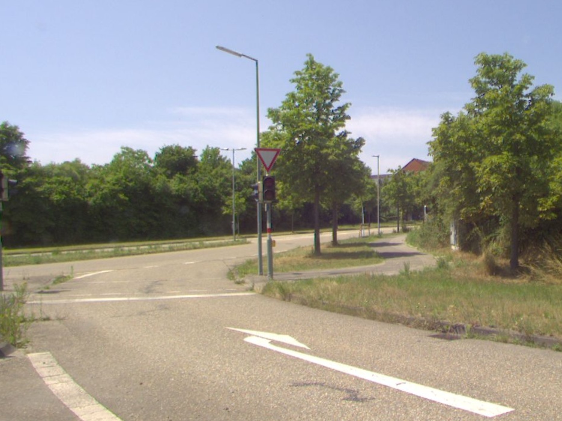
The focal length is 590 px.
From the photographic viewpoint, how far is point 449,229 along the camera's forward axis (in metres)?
27.9

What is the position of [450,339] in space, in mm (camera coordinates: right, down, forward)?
(2450, 1802, 8213)

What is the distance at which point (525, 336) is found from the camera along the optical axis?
759 centimetres

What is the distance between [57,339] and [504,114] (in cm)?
1290

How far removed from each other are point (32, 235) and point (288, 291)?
50.1m

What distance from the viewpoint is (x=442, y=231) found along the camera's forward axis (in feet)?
95.2

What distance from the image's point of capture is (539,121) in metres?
17.0

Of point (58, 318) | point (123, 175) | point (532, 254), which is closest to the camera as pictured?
point (58, 318)

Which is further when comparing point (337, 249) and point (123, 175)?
point (123, 175)

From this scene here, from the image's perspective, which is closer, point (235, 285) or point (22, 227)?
point (235, 285)

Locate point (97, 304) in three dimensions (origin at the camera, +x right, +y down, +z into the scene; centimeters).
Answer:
(-385, 196, 1343)

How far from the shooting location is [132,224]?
222 feet

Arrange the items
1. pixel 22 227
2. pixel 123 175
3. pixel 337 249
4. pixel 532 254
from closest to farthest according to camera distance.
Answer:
pixel 532 254
pixel 337 249
pixel 22 227
pixel 123 175

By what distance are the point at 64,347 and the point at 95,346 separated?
15.9 inches

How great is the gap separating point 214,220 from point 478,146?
6219 cm

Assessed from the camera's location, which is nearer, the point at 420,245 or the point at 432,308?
the point at 432,308

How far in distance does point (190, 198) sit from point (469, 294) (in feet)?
208

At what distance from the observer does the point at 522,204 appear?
625 inches

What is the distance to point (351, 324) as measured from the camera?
9.84 m

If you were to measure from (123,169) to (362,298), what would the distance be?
60895mm

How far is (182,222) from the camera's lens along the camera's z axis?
2888 inches

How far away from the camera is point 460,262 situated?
1893 centimetres

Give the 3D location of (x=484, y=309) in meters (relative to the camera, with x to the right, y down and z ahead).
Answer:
(3.52, 1.65, 9.77)
